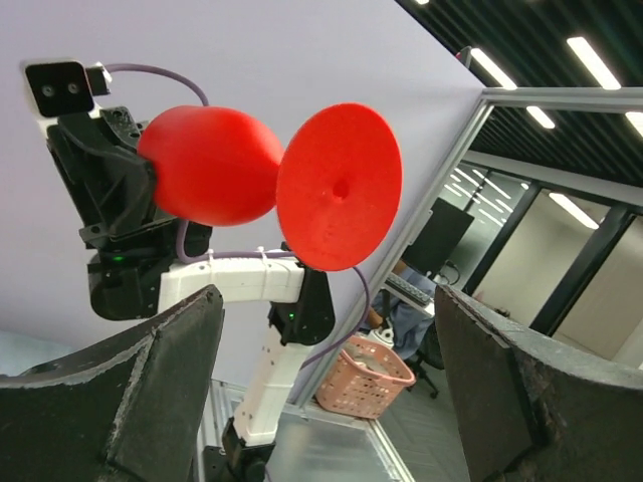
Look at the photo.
Q: Report the depth value at the spot at (131,191). Reply in plain English.
A: About 0.27 m.
Q: Tell me how far into the scene the spot at (462,387) sits, measured from the camera. Reply in plain English.
A: Close to 0.12 m.
Q: Give the depth of the spot at (483,179) relative to the camera. Reply in plain English.
A: Roughly 5.35 m.
Q: What's the range from the camera to the spot at (194,14)? Reply in plain English.
A: Approximately 0.67 m.
Q: Depth estimate for the spot at (82,31), please. Reply in plain English.
A: Its depth is about 0.63 m.
